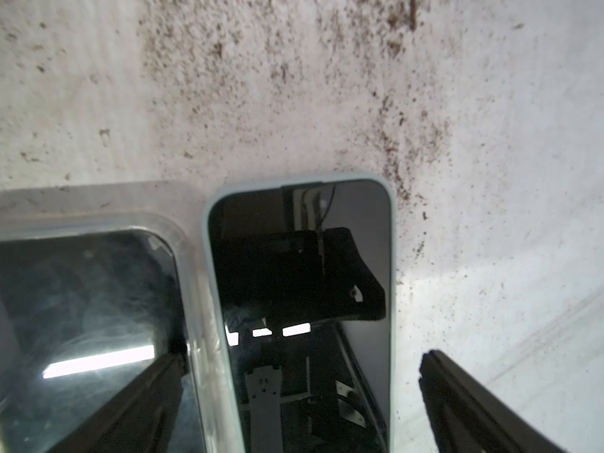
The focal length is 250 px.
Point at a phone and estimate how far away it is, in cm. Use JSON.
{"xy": [297, 239], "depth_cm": 10.5}
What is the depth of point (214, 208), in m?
0.097
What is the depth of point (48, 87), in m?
0.084
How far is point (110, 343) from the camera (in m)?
0.096
